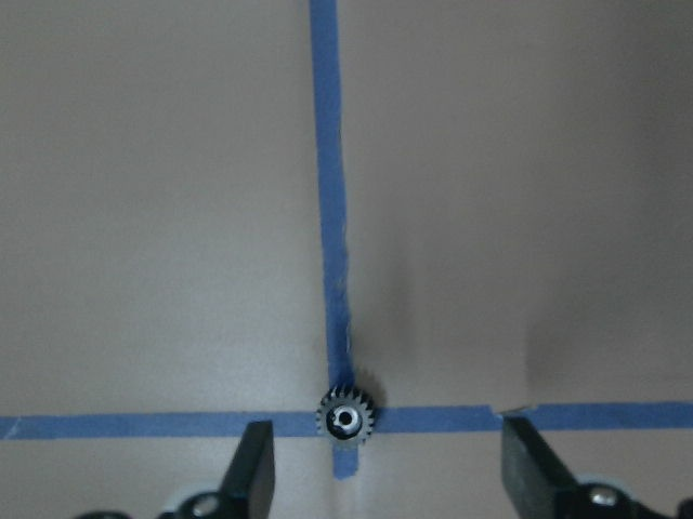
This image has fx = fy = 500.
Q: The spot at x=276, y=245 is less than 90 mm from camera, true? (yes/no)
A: No.
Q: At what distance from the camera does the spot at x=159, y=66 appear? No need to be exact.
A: 192 mm.
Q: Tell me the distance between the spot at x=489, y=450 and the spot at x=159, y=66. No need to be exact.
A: 191 mm.
